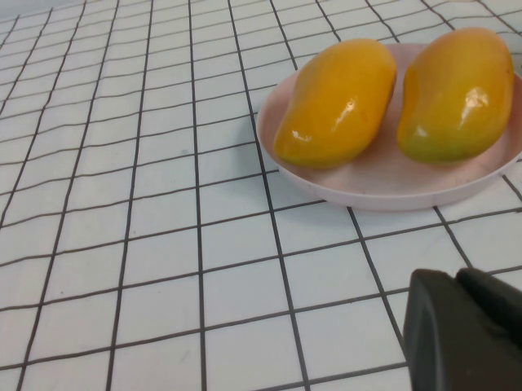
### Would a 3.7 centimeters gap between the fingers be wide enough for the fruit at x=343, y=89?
no

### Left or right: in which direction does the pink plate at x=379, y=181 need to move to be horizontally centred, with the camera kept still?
left

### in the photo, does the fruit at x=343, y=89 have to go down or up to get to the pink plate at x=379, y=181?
down

